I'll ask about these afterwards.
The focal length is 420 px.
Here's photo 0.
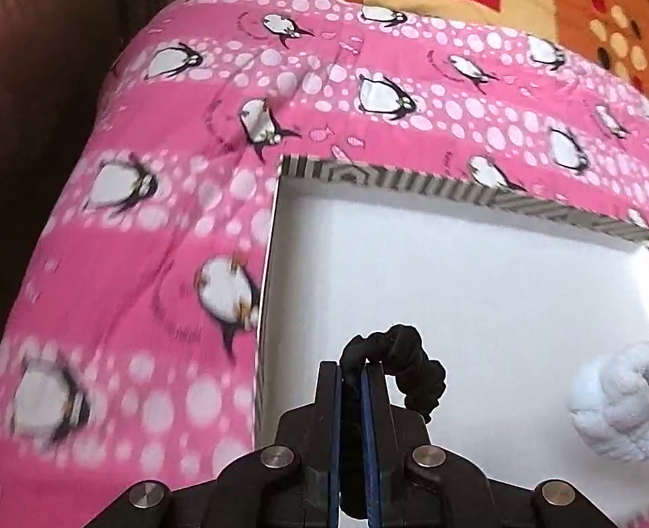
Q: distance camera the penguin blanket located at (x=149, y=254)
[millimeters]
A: 228 mm
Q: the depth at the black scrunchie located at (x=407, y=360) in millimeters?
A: 138 mm
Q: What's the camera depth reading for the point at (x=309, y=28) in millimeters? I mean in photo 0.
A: 368 mm
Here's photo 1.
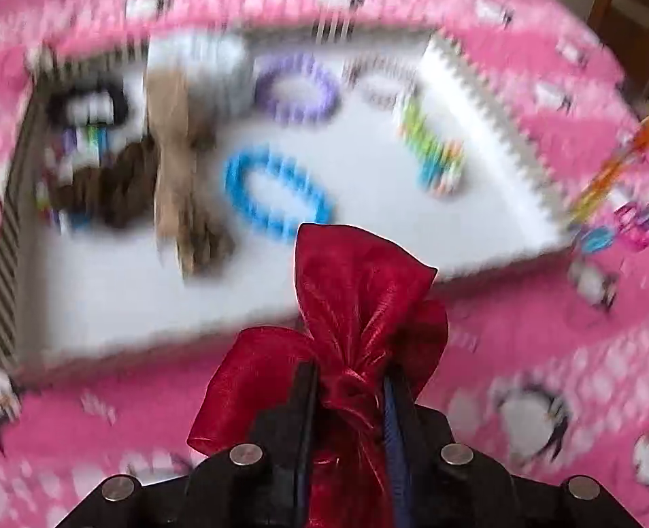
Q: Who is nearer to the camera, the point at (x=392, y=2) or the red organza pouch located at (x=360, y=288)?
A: the red organza pouch located at (x=360, y=288)
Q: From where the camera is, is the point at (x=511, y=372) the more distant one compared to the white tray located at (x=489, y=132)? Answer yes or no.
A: no
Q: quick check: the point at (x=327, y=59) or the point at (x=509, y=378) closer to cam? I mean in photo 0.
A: the point at (x=509, y=378)
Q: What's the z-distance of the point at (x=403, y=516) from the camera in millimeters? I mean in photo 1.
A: 70 mm
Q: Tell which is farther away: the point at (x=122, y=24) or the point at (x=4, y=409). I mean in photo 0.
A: the point at (x=122, y=24)
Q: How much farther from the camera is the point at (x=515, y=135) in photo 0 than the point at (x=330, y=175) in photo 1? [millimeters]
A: 91 mm
